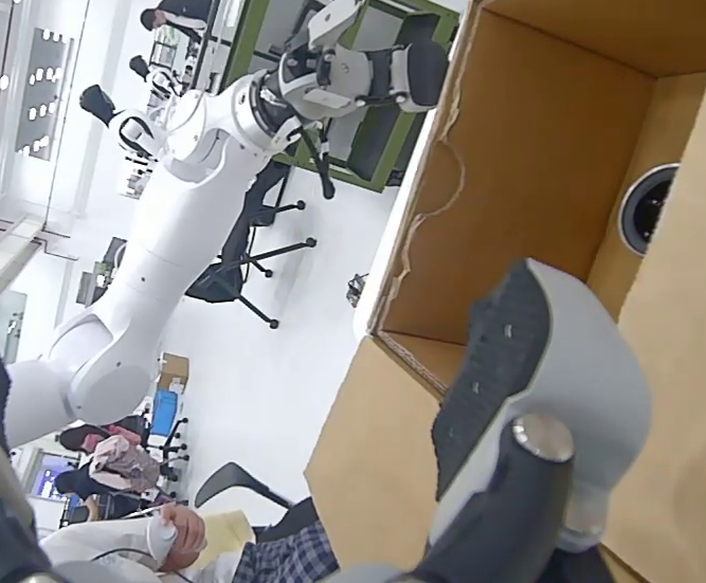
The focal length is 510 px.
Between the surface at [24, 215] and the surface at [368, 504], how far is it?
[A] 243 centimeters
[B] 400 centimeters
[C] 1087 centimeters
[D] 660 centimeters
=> D
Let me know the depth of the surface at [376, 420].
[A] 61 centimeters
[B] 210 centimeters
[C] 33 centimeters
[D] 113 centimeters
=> C
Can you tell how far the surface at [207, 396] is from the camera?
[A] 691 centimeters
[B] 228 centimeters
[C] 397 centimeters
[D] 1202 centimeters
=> C
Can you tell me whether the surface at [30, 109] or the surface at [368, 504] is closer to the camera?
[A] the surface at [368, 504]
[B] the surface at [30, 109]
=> A
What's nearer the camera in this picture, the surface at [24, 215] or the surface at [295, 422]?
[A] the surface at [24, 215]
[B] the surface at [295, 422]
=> B
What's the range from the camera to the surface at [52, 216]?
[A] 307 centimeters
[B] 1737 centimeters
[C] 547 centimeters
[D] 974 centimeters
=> C
